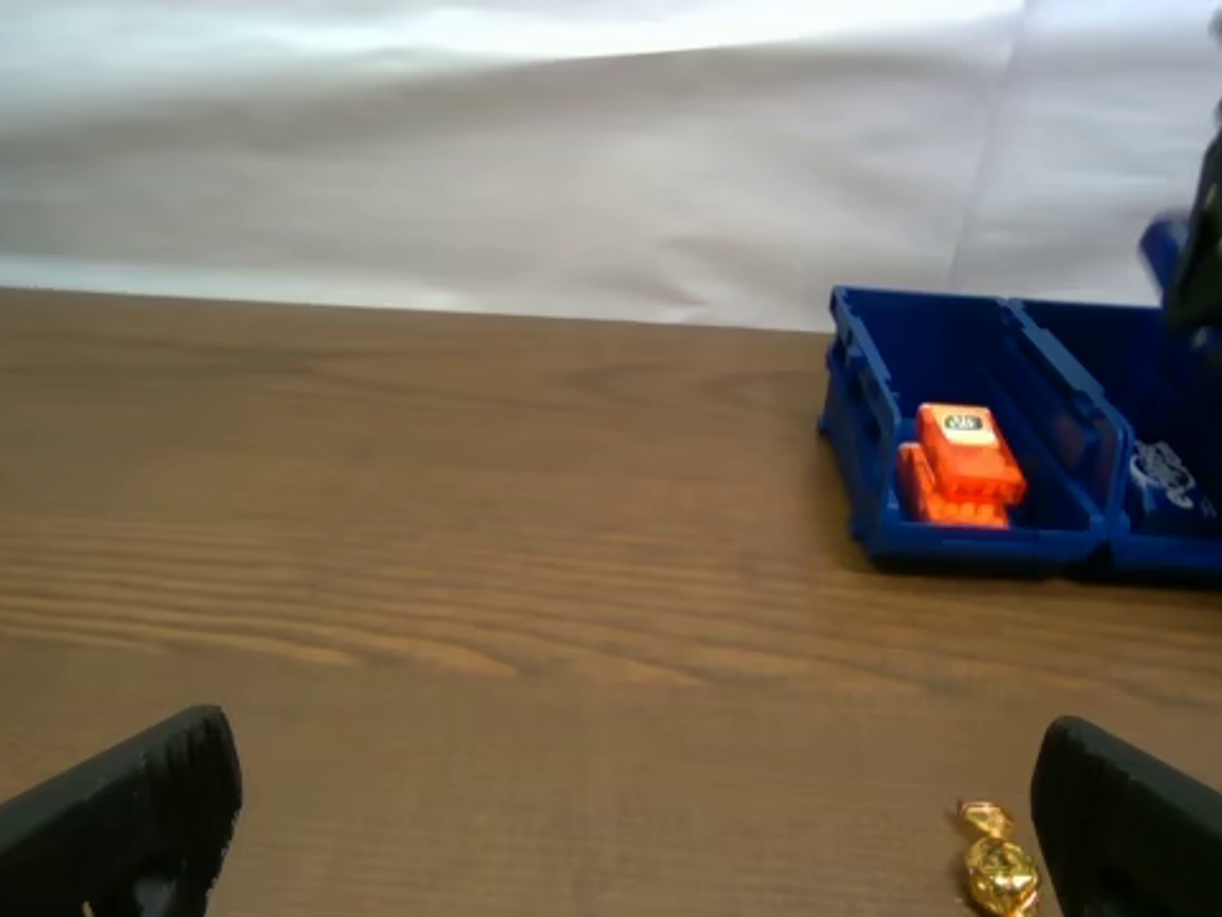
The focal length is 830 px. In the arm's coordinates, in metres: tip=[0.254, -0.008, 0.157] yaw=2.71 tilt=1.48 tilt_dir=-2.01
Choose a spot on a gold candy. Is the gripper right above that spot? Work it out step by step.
Gold candy: at (1001, 869)
Going straight down, the gripper lands: below the image
Offset right in the image ≈ 0.124 m
Offset up in the image ≈ 0.089 m
Image right, in the arm's axes = (cos(yaw), sin(yaw)) = (cos(2.71), sin(2.71)) = (-0.908, 0.418)
Image up, in the arm's axes = (-sin(yaw), cos(yaw)) = (-0.418, -0.908)
Move = offset right · image right + offset up · image up = 0.124 · (-0.908, 0.418) + 0.089 · (-0.418, -0.908) = (-0.150, -0.029) m
New position = tip + move = (0.254, -0.008) + (-0.150, -0.029) = (0.104, -0.037) m
Length of the move = √((-0.150)² + (-0.029)²) = 0.153 m
Lined up (within 0.02 m)? 0.153 ≥ 0.02, so no
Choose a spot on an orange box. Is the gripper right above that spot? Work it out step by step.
Orange box: at (961, 441)
Going straight down, the gripper lands: below the image
Offset right in the image ≈ 0.165 m
Offset up in the image ≈ 0.287 m
Image right, in the arm's axes = (cos(yaw), sin(yaw)) = (cos(2.71), sin(2.71)) = (-0.908, 0.418)
Image up, in the arm's axes = (-sin(yaw), cos(yaw)) = (-0.418, -0.908)
Move = offset right · image right + offset up · image up = 0.165 · (-0.908, 0.418) + 0.287 · (-0.418, -0.908) = (-0.270, -0.192) m
New position = tip + move = (0.254, -0.008) + (-0.270, -0.192) = (-0.016, -0.200) m
Length of the move = √((-0.270)² + (-0.192)²) = 0.331 m
Lined up (within 0.02 m)? 0.331 ≥ 0.02, so no
